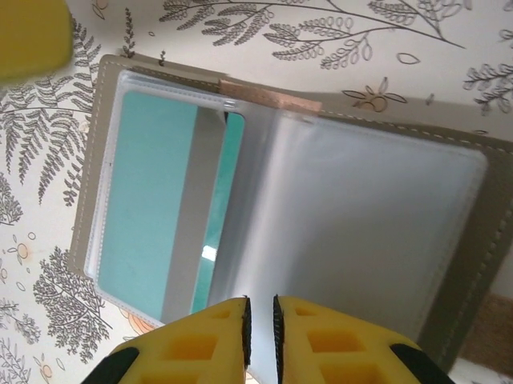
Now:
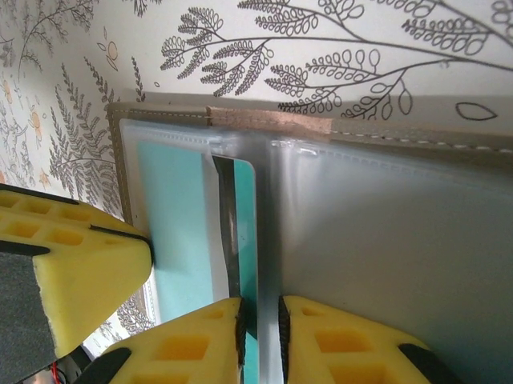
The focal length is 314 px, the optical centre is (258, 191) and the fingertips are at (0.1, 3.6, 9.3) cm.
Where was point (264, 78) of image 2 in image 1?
[263, 32]
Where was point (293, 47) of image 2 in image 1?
[290, 11]
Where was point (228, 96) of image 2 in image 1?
[228, 46]
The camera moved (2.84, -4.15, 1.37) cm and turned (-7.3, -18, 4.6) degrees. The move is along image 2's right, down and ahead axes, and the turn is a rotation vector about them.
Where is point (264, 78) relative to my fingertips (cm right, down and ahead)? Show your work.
In image 1: (263, 32)
Lens distortion: small
With the camera's turn undone = (263, 32) rotated by (7.3, 18, -4.6) degrees = (353, -37)
Parallax in y = -37 - 78 = -115 px
Pixels from centre = -37 - 191 = -228 px
Depth = (focal length * move down - pixels from centre * move ahead) / parallax = (314 * (-4.15) - (-228) * 1.37) / (-115) = (-1303.1 - (-312.36)) / (-115) = -990.74 / (-115) = 8.6 cm
Right of the camera = (x - centre x) * depth / focal length = (264 - 258) * 8.6 / 314 = 0.2 cm
Down from the camera = (y - centre y) * depth / focal length = (78 - 191) * 8.6 / 314 = -3.1 cm
From the fingertips = (right, down, depth) - fingertips = (0.2, -3.1, 8.6) - (0.1, 3.6, 9.3) = (0.1, -6.7, -0.7) cm
Would closing now pinch that exact spot? no
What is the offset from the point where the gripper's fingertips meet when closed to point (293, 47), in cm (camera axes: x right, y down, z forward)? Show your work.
In image 1: (290, 11)
Lens distortion: small
With the camera's turn undone = (290, 11) rotated by (7.3, 18, -4.6) degrees = (385, -72)
Parallax in y = -72 - 47 = -119 px
Pixels from centre = -72 - 191 = -263 px
Depth = (focal length * move down - pixels from centre * move ahead) / parallax = (314 * (-4.15) - (-263) * 1.37) / (-119) = (-1303.1 - (-360.31)) / (-119) = -942.79 / (-119) = 7.9 cm
Right of the camera = (x - centre x) * depth / focal length = (293 - 258) * 7.9 / 314 = 0.9 cm
Down from the camera = (y - centre y) * depth / focal length = (47 - 191) * 7.9 / 314 = -3.6 cm
From the fingertips = (right, down, depth) - fingertips = (0.9, -3.6, 7.9) - (0.1, 3.6, 9.3) = (0.8, -7.2, -1.4) cm
Would closing now pinch that exact spot? no
